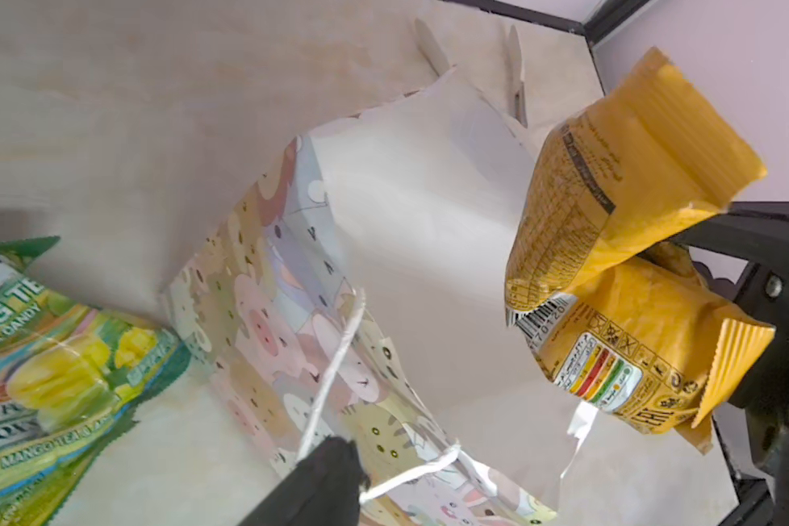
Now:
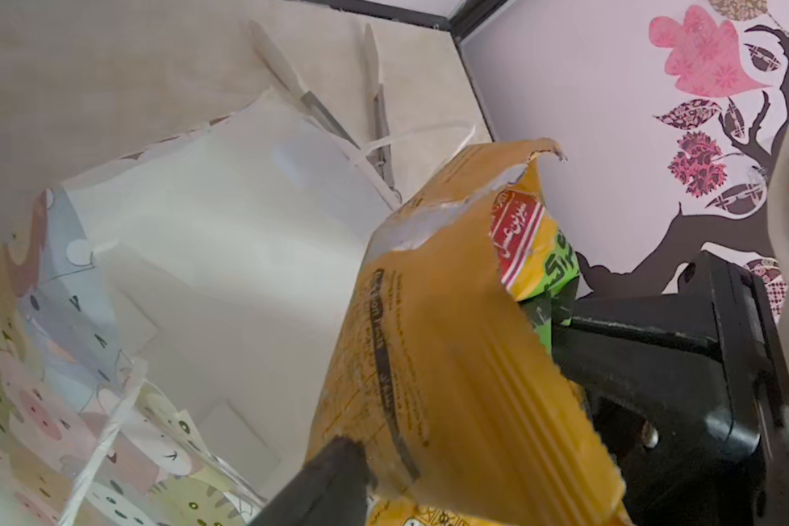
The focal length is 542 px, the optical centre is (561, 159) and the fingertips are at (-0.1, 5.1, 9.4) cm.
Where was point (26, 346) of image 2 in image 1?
[263, 270]
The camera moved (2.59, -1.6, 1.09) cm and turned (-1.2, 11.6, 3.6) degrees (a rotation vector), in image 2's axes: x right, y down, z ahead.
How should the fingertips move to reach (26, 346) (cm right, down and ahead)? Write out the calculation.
In image 1: (263, 270)
Lens distortion: small
Without the rotation = (263, 270) rotated by (1.2, -11.6, -3.6) degrees = (111, 299)
Disparity in x = 111 − 26 = 85 px
Pixels from centre = 111 − 561 = -450 px
Depth = (focal length × move right − pixels from centre × move ahead) / disparity = (542 × 2.59 − (-450) × 1.09) / 85 = (1403.78 − (-490.5)) / 85 = 1894.28 / 85 = 22.3 cm
Right of the camera ≈ -22.1 cm
Down from the camera ≈ 7.2 cm
Offset = (right, down, depth) − fingertips = (-22.1, 7.2, 22.3) − (-0.1, 5.1, 9.4) = (-22.0, 2.1, 12.9) cm
Between the fingers? no
